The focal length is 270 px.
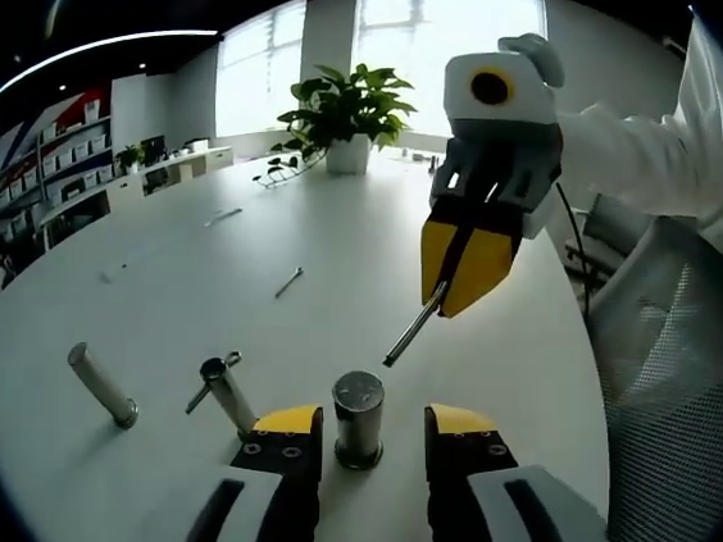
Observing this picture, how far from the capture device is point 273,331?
21.1cm

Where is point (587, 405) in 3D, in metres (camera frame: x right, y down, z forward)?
(0.178, 0.102, 0.137)

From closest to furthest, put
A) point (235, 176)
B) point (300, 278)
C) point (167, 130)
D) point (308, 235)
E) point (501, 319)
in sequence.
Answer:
point (501, 319) < point (300, 278) < point (308, 235) < point (235, 176) < point (167, 130)

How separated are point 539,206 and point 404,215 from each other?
35.1 cm

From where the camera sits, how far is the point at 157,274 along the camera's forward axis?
0.279m

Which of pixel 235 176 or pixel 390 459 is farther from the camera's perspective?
pixel 235 176

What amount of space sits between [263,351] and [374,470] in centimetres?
12.0

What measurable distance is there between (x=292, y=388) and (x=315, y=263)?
0.170 meters

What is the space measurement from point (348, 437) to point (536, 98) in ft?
0.674

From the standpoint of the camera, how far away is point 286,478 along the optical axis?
0.055 meters

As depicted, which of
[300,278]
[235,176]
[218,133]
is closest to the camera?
[300,278]

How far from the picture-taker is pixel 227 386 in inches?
3.98

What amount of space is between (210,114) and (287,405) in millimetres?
4614

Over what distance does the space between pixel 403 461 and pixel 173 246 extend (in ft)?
1.369

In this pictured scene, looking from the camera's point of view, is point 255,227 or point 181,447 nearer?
point 181,447

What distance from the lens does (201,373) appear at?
0.096 metres

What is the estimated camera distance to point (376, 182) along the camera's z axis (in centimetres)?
69.7

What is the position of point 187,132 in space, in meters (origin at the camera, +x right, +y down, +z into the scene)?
(-3.058, -2.498, 3.606)

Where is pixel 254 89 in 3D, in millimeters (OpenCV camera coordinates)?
(-1419, -2435, 2798)

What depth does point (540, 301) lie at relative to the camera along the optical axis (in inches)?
10.11

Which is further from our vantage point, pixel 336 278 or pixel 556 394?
pixel 336 278

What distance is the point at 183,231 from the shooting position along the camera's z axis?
40.0 cm

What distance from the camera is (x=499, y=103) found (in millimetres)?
125
